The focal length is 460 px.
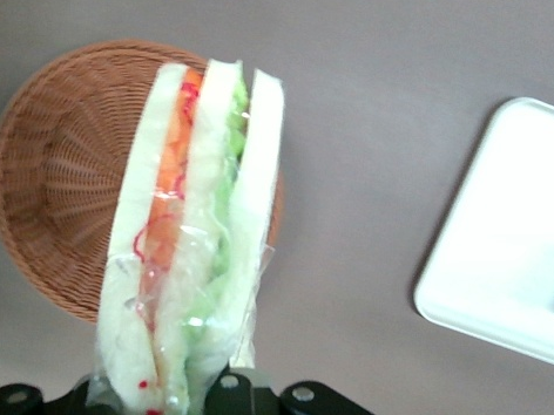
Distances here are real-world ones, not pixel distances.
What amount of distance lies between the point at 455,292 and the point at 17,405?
51.5 centimetres

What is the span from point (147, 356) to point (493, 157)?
48.8 centimetres

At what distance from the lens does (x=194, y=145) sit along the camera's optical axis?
13.0 centimetres

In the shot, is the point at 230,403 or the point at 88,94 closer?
the point at 230,403

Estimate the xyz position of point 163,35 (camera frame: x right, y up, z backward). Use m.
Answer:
(-0.118, 0.180, -0.463)

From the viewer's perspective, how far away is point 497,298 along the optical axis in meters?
0.54

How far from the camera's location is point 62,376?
0.54 m

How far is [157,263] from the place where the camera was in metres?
0.12

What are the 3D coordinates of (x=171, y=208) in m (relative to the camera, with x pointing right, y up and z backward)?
(-0.028, 0.000, -0.122)

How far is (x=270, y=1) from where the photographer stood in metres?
0.46

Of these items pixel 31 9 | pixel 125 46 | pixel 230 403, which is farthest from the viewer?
pixel 31 9

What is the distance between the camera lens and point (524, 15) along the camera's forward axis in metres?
0.48

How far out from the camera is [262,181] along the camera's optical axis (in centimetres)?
13.4

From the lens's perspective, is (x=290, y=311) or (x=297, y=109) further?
(x=290, y=311)

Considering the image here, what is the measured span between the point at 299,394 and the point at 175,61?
1.190 ft

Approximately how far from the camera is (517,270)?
53.8 centimetres

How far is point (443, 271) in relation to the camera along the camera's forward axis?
533 millimetres

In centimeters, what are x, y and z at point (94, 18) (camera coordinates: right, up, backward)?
(-19.0, 19.8, -45.6)

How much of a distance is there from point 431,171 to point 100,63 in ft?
1.19

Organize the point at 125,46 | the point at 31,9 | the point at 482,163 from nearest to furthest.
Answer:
the point at 125,46
the point at 31,9
the point at 482,163

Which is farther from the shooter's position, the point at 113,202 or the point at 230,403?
the point at 113,202

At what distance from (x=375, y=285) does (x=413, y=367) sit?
11.6 cm

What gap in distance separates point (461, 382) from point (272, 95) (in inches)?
20.99
